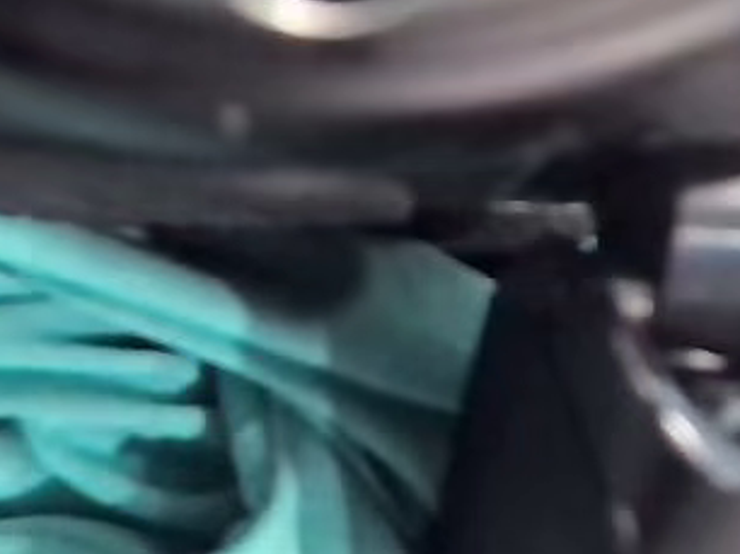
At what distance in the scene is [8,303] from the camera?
0.071m

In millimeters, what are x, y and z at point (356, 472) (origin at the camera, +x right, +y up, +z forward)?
(-1, -20, 71)

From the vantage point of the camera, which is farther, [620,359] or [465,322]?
[465,322]

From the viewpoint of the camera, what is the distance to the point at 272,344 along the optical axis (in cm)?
6.9

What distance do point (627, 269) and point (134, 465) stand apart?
0.052 m

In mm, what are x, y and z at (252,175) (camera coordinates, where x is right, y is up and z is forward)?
(-10, 8, 59)

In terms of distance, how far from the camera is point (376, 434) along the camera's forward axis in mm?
70

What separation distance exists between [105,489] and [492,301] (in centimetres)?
4.5

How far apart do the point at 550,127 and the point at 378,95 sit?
12 millimetres

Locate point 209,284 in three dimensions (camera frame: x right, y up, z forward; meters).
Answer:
(-0.016, -0.001, 0.069)

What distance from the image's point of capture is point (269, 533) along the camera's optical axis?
6.8 centimetres

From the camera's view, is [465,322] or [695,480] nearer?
[695,480]

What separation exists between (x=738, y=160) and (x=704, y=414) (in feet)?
0.059

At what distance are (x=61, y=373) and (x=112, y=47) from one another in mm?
35

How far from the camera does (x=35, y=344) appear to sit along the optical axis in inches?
2.76

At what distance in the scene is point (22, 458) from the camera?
0.073m

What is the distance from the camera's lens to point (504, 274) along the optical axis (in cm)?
6.8

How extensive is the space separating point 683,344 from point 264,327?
0.036 m

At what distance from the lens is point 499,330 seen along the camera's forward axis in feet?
0.214

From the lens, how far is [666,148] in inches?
2.17
